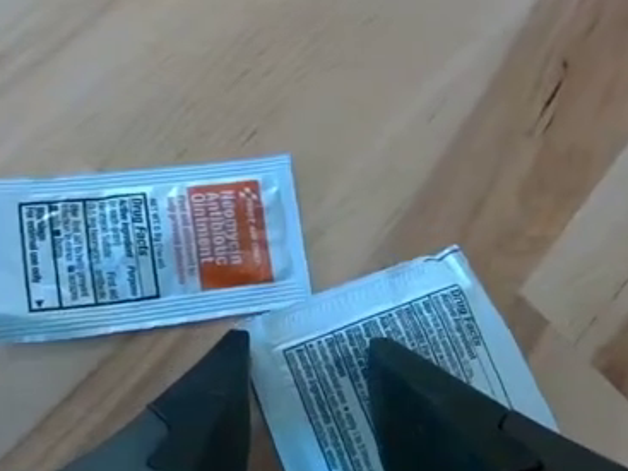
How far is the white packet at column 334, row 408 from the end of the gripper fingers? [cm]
1.0 centimeters
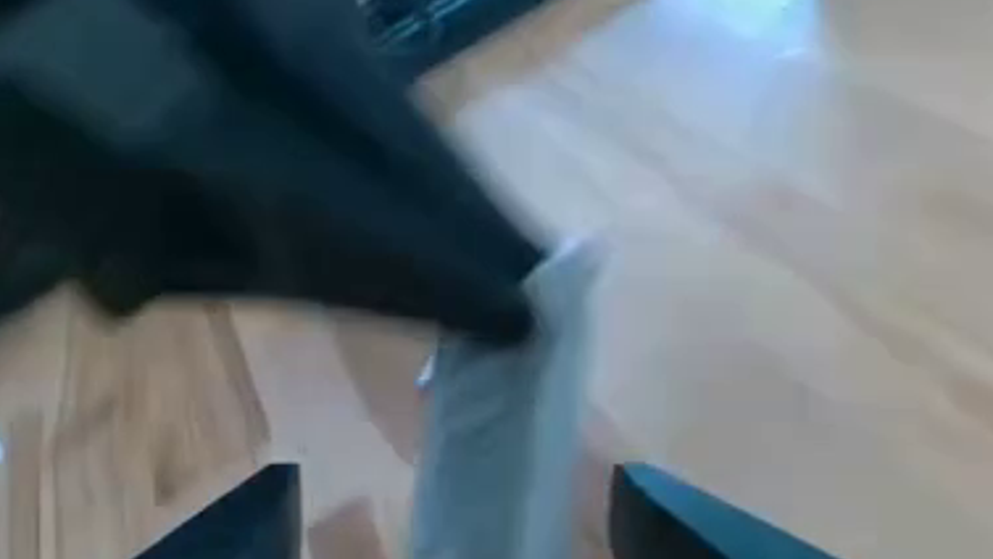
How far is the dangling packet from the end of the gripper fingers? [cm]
0.5 centimeters
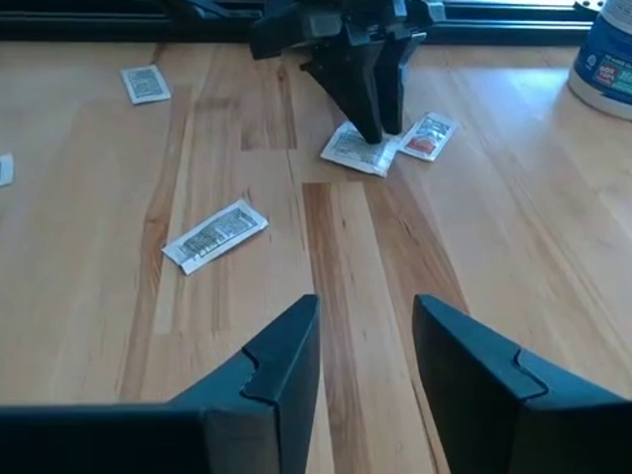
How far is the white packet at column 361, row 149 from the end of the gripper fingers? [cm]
24.4 centimeters
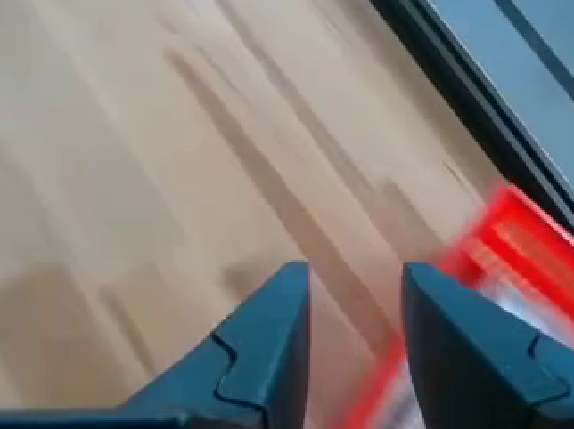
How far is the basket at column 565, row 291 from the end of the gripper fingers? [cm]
21.9 centimeters
